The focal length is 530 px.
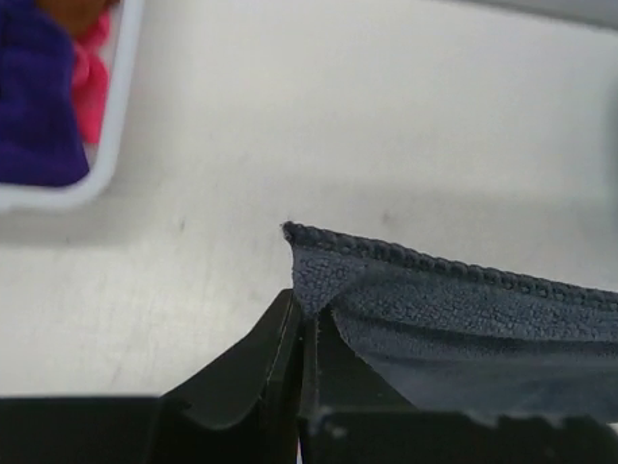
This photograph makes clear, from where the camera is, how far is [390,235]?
508 mm

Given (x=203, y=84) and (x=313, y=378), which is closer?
(x=313, y=378)

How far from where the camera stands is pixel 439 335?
166 mm

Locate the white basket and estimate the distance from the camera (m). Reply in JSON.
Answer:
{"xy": [124, 65], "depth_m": 0.395}

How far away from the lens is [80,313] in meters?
0.445

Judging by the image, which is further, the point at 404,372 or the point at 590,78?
the point at 590,78

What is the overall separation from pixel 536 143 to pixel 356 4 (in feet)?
0.795

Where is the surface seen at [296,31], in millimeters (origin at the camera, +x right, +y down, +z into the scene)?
(-13, -204, 546)

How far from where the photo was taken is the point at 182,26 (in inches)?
20.65

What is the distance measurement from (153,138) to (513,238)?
0.363 m

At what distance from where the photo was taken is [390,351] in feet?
0.552

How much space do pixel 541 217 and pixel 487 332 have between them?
1.373 feet

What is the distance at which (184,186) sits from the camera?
1.592ft

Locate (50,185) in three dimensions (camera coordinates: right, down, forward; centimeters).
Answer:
(-19.8, -3.6, 41.1)

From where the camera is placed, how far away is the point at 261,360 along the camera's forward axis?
9.5 centimetres

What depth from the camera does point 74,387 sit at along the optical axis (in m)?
0.430

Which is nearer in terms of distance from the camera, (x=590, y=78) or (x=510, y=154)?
(x=510, y=154)

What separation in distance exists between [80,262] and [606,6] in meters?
0.652
